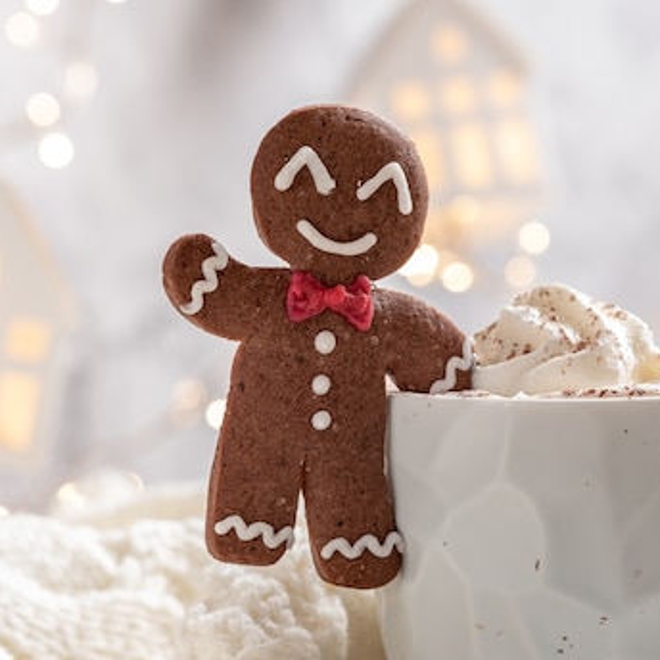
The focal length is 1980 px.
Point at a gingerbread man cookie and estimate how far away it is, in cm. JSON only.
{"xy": [317, 344], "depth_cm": 39.3}
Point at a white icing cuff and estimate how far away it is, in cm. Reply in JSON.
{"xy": [363, 545], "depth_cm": 39.3}
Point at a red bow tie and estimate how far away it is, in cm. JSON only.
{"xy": [330, 298], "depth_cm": 39.2}
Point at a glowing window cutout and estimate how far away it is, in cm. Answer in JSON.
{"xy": [14, 411], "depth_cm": 72.1}
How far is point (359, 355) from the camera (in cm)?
39.5
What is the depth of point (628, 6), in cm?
97.3
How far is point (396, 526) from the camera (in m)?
0.397
